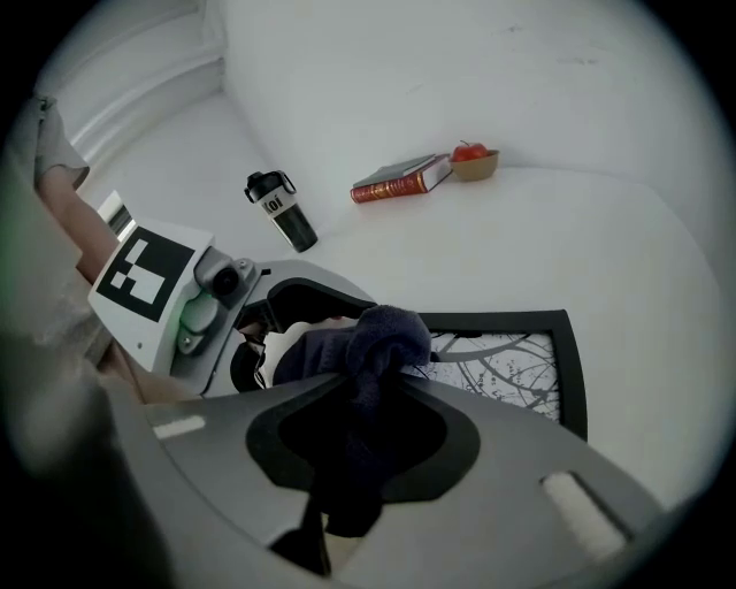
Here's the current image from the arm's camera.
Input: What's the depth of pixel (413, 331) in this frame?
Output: Pixel (413, 331) sits about 104 mm away.
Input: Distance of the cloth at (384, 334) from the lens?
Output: It's roughly 102 mm from the lens.
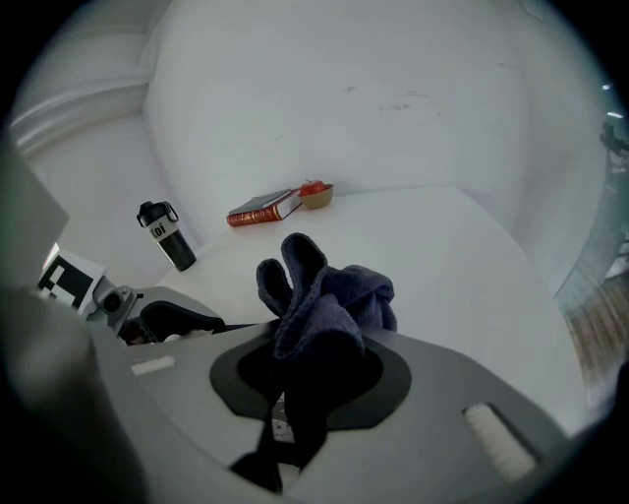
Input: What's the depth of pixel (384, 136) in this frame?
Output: Pixel (384, 136) sits about 345 mm away.
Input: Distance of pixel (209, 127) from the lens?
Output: It's roughly 509 mm from the lens.
